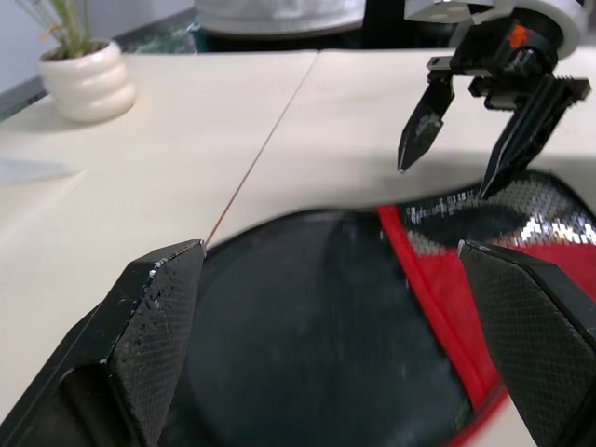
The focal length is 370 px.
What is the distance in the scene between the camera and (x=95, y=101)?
440mm

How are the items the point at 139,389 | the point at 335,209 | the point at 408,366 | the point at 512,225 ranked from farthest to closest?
the point at 335,209
the point at 512,225
the point at 408,366
the point at 139,389

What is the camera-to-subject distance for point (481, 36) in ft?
0.71

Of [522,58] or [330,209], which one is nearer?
[522,58]

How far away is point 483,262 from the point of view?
0.09 meters

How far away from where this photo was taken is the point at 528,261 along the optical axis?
0.244 feet

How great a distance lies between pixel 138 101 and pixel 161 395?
512mm

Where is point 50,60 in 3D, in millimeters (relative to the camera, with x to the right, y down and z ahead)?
(-298, -200, 440)

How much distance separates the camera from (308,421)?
16.8 cm

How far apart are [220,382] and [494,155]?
0.646 feet

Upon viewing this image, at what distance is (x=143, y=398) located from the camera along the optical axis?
2.52 inches

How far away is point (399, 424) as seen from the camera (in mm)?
162

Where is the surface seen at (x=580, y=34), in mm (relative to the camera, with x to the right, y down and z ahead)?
(164, -111, 209)

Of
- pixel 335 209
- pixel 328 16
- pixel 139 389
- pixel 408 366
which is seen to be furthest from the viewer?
pixel 328 16

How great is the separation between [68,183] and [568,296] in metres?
0.41

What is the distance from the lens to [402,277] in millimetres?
224

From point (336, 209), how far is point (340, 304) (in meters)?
0.09

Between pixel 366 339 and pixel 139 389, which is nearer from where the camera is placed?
pixel 139 389

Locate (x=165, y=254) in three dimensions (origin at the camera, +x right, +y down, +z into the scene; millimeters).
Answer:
(-29, 6, 80)

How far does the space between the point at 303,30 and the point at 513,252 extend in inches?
31.55

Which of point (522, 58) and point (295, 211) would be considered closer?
point (522, 58)

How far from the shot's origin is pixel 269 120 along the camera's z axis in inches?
16.52

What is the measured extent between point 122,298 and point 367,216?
219 mm
